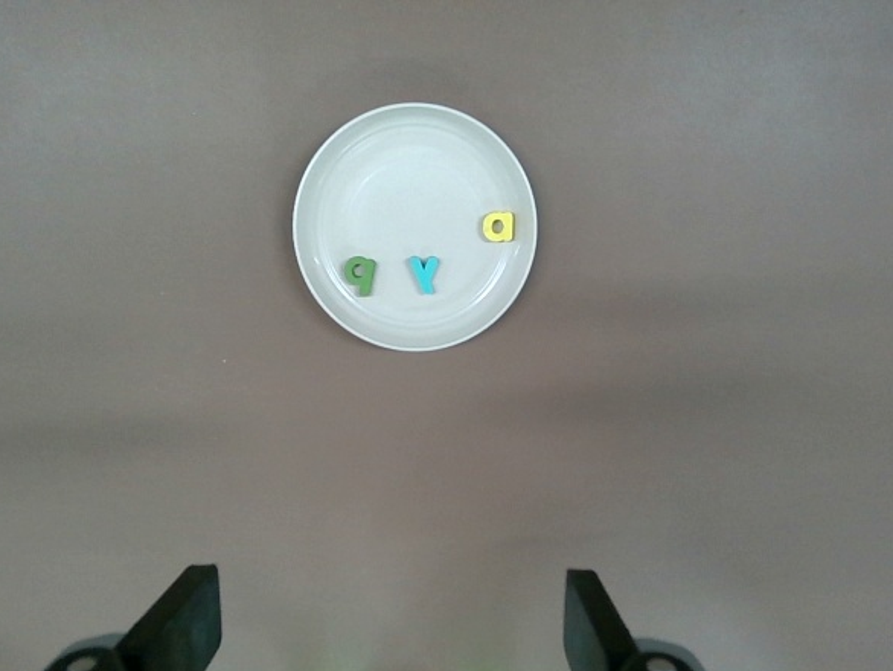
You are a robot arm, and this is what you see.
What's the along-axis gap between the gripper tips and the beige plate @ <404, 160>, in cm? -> 33.9 cm
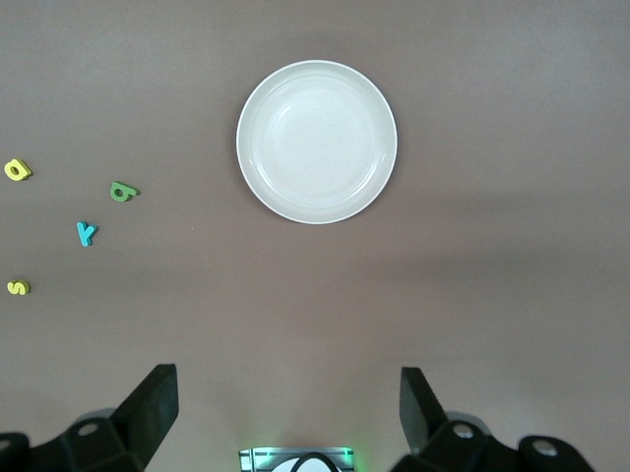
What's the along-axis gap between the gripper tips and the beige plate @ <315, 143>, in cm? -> 34.3 cm
